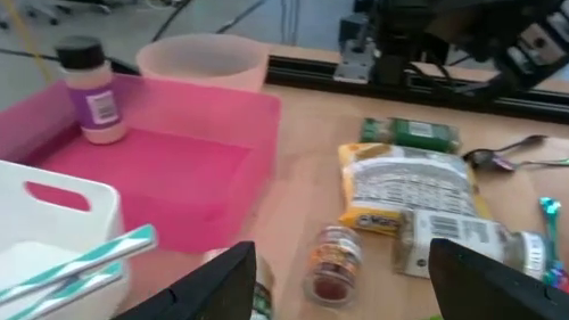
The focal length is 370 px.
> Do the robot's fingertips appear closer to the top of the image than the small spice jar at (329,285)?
Yes.
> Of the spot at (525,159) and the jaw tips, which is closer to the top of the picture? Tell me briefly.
The spot at (525,159) is closer to the top edge than the jaw tips.
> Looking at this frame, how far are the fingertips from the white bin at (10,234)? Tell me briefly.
0.316 m, roughly.
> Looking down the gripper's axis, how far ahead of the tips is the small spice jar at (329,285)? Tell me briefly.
0.130 m forward.
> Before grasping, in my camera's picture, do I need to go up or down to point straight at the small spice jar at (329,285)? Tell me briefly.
In the picture, down.
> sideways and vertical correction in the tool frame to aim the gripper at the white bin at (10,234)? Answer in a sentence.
Move 0.252 m left and 0.083 m down.
